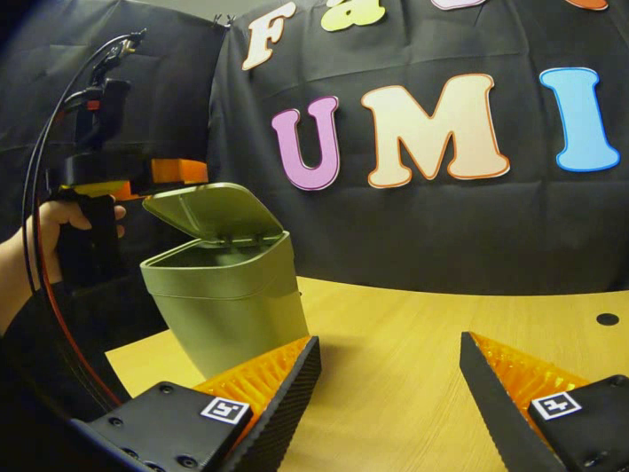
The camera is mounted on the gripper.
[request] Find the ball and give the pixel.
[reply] Not in the image.
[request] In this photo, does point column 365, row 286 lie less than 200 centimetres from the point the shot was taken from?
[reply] Yes.
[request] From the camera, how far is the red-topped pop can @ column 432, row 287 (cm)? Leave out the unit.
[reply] Red-topped pop can not visible.
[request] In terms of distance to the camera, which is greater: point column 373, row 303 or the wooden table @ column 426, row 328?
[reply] point column 373, row 303
